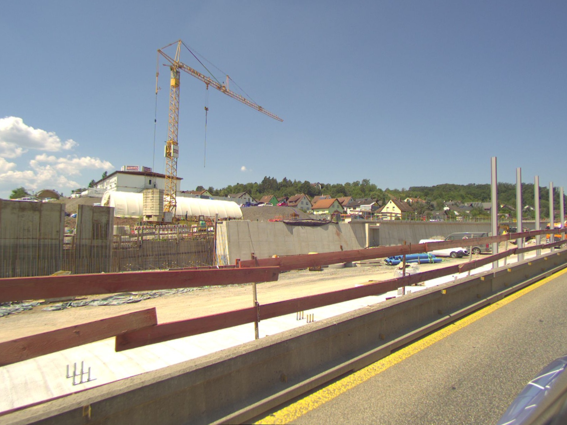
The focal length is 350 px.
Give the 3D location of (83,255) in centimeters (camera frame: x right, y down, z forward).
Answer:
(-1504, 313, 2546)

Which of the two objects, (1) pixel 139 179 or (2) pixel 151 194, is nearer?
(2) pixel 151 194

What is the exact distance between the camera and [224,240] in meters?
33.0

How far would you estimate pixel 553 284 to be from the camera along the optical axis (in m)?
7.90

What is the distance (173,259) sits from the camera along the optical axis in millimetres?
32382

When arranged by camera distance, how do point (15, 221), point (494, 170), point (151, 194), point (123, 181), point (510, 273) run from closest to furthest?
point (510, 273)
point (494, 170)
point (15, 221)
point (151, 194)
point (123, 181)

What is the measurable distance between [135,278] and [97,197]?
169 feet

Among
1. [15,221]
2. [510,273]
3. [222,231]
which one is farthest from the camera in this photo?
[222,231]

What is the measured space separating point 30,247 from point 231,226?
16092 millimetres

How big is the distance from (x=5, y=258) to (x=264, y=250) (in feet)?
69.9

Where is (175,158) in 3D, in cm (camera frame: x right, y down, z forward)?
(-1459, -702, 4656)

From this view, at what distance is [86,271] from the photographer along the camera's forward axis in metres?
25.6

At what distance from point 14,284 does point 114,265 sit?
709cm

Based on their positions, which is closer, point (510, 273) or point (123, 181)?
point (510, 273)

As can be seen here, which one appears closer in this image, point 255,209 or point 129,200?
point 129,200

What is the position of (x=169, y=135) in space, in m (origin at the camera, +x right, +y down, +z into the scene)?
(-15.35, -9.98, 46.16)

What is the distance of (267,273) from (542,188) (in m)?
20.5

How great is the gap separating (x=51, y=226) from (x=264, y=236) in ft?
62.2

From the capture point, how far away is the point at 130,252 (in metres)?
29.5

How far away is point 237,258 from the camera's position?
102 ft

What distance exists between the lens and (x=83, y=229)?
2557 centimetres

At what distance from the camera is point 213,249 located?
35.6m

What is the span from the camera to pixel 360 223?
48770 mm
